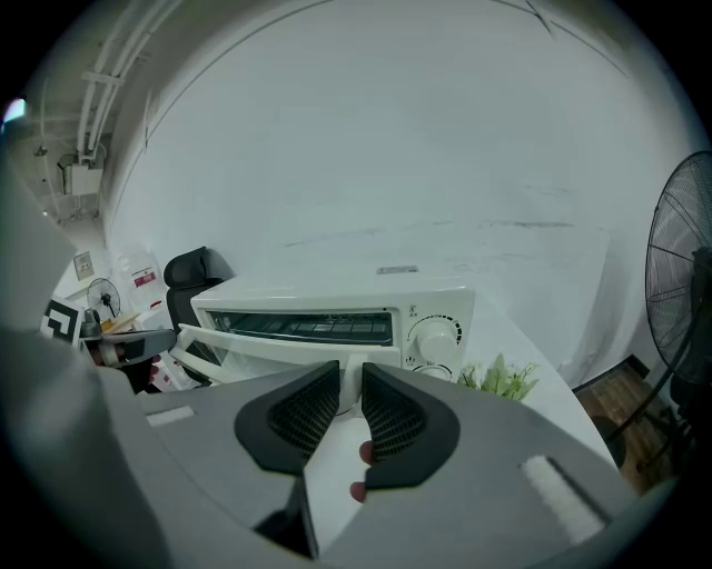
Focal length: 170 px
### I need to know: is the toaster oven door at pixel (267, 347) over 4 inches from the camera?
yes

